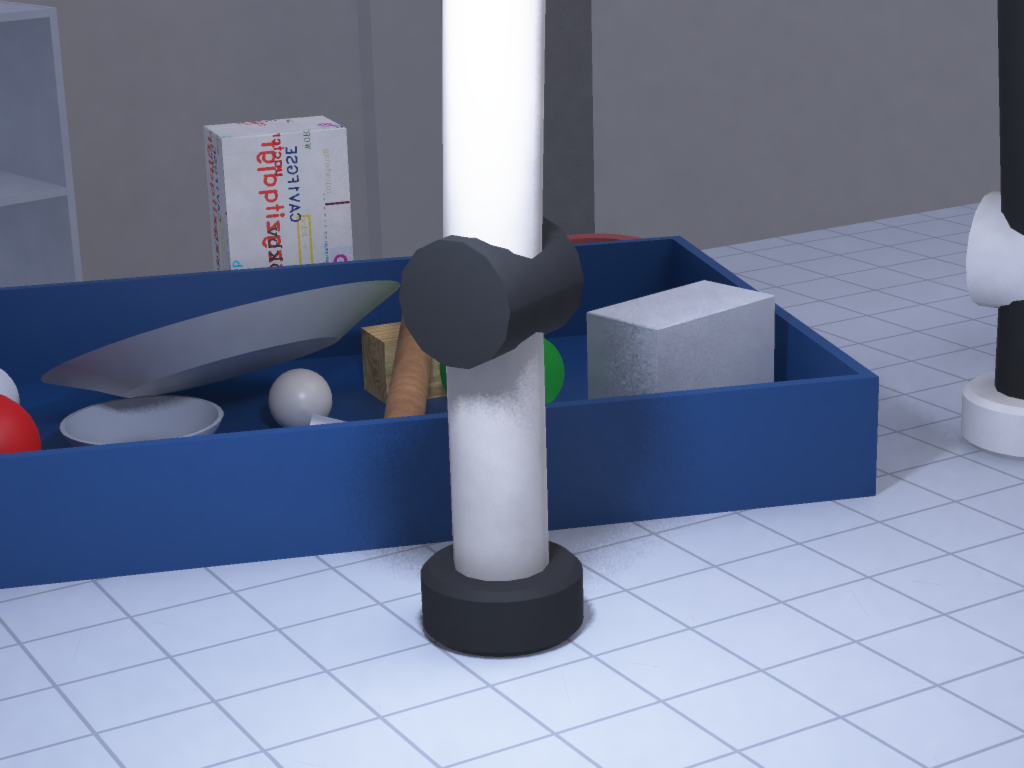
From the camera's point of view, which is nearer: the ball at (299,398) or the surface at (787,589)?
=> The surface at (787,589)
Pick the nearer of the surface at (997,280) and the surface at (222,154).
=> The surface at (997,280)
Quick one: the surface at (525,250) or the surface at (261,413), which is farther out from the camera?
=> The surface at (261,413)
What is the distance between the surface at (997,280) and the bowl at (141,420), measured point to point? A rough figure will do.
=> 0.6 metres
The plate at (223,342) closer than 0.9 metres to the lens?
=> No
